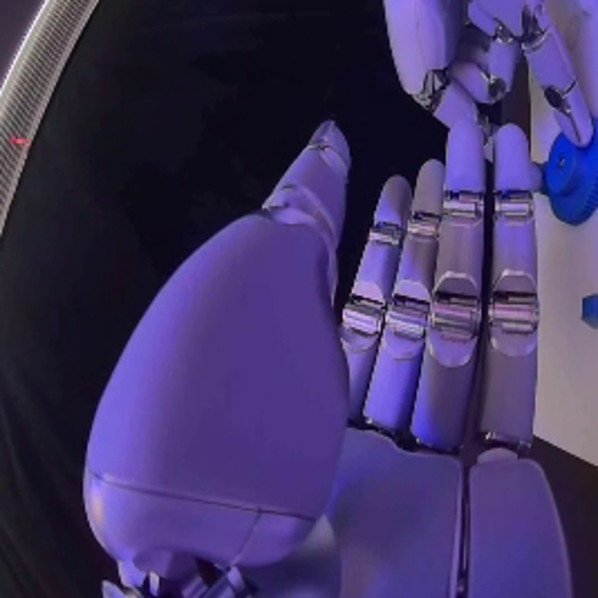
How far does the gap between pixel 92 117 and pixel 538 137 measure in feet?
3.111

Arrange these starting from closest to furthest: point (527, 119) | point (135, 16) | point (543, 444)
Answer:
point (543, 444) → point (527, 119) → point (135, 16)

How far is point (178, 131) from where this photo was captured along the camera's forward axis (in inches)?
24.15

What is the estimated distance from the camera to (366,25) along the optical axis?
22.25 inches

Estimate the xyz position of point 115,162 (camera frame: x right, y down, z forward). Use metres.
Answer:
(-0.453, -0.256, 0.632)

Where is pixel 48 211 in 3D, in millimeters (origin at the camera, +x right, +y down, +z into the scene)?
(-694, -169, 654)

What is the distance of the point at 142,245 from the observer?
60.5 cm

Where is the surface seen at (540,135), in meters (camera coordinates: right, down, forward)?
(0.216, -0.109, 0.201)

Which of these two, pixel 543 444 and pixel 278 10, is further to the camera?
pixel 278 10

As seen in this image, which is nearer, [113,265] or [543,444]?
[543,444]

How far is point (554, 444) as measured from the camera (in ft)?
0.478

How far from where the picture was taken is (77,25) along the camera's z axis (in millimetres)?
692

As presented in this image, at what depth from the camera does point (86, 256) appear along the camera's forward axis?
62.5cm

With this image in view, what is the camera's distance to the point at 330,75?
569mm

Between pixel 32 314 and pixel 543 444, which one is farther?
pixel 32 314

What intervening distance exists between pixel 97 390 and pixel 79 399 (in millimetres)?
64

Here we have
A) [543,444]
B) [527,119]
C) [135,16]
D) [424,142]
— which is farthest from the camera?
[135,16]

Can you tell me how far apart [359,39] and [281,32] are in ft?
0.608

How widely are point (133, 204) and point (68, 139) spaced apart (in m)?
0.338

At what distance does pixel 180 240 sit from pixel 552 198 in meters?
0.604

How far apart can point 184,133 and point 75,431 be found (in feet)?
2.057

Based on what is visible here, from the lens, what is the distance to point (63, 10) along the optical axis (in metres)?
0.644

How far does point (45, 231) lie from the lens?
0.650m
